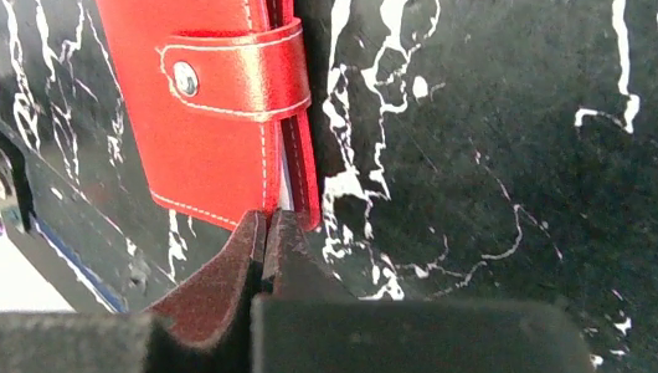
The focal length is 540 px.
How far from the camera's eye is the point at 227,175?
15.4 cm

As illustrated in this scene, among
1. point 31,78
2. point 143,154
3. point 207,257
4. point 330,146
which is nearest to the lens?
point 330,146

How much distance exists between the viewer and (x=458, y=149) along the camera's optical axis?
0.411 ft

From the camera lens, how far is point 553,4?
0.100m

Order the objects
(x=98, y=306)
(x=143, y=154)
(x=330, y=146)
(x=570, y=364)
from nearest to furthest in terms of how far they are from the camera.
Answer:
1. (x=570, y=364)
2. (x=330, y=146)
3. (x=143, y=154)
4. (x=98, y=306)

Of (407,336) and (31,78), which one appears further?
(31,78)

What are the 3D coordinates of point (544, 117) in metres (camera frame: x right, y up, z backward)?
(0.043, 0.014, -0.110)

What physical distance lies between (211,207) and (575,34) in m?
0.112

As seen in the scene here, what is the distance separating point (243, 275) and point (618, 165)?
7.3 centimetres

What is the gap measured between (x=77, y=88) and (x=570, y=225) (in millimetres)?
209

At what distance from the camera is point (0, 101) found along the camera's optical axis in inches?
12.01

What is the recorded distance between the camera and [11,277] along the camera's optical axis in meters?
0.462

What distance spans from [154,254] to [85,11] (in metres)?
0.112

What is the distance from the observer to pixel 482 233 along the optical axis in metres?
0.131

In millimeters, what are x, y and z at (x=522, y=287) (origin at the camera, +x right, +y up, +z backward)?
(45, -24, -130)

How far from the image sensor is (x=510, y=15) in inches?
4.14

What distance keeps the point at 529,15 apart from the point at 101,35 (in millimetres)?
164

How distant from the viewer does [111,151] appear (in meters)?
0.238

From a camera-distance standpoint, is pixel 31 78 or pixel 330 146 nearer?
pixel 330 146

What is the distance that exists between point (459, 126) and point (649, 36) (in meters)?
0.041

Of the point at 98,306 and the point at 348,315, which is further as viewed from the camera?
the point at 98,306

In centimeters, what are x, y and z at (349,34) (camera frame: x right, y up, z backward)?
(0.5, 3.7, -13.0)

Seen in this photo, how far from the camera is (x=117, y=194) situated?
9.87 inches
